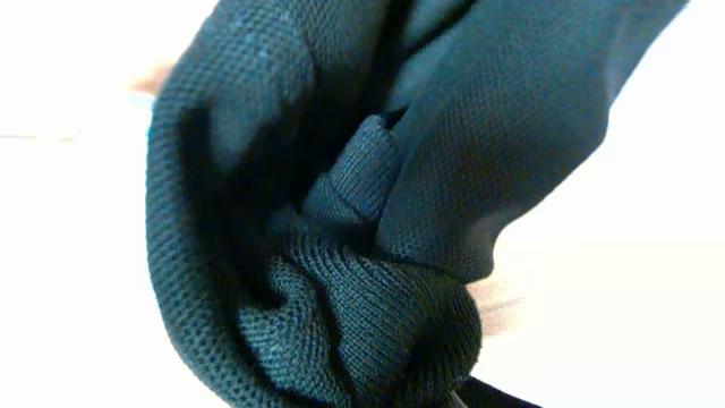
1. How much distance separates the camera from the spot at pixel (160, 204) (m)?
About 0.061 meters
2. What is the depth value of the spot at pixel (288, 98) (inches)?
About 2.7 inches
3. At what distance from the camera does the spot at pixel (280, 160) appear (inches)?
About 3.1 inches
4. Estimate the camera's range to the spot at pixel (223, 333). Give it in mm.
About 60 millimeters
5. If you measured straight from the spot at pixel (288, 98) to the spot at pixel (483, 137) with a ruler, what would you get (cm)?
About 3.8 centimeters
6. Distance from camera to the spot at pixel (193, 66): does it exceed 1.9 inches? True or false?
True
